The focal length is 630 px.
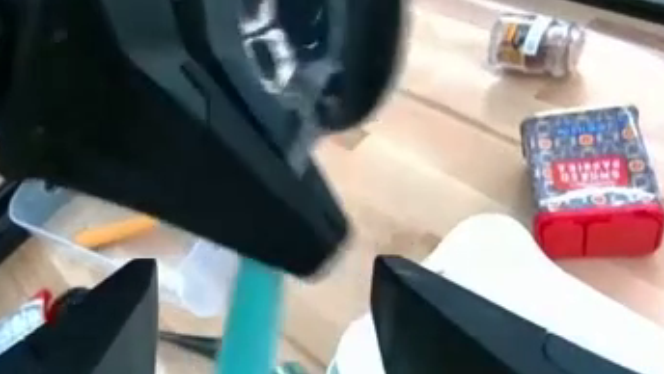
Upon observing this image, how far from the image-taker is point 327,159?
51.9cm

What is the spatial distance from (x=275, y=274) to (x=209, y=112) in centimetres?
4.0

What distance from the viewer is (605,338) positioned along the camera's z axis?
356 mm

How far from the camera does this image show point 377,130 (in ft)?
1.711

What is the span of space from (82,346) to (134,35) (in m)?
0.076

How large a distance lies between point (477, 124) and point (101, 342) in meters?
0.450

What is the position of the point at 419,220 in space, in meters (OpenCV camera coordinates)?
(0.059, 0.024, 0.462)

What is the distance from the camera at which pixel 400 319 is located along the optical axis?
10.8cm

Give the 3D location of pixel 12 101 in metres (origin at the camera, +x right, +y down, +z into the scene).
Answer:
(-0.068, -0.018, 0.125)

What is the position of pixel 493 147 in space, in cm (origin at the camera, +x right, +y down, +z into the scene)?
(11.2, -2.9, 48.1)

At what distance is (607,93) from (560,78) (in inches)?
1.33

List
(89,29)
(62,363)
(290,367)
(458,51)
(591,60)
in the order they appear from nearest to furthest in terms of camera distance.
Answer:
(62,363) → (89,29) → (290,367) → (591,60) → (458,51)

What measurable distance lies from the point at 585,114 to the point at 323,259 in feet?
1.081

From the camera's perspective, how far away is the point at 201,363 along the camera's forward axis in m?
0.439

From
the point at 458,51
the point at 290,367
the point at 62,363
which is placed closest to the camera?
the point at 62,363

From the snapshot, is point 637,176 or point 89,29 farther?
point 637,176

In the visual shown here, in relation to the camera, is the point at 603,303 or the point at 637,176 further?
the point at 637,176

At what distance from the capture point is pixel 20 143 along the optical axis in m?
0.131

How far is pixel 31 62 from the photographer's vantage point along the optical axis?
12.1cm

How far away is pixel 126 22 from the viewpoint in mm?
124

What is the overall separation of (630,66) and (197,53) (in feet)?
1.394

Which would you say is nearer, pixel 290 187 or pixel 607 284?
pixel 290 187

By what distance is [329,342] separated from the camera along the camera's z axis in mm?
426
